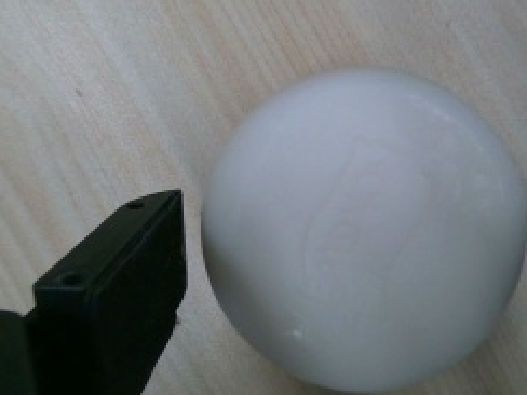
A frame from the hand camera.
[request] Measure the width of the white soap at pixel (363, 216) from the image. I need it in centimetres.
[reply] About 6.3 centimetres.
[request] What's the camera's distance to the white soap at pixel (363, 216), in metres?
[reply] About 0.088 metres.
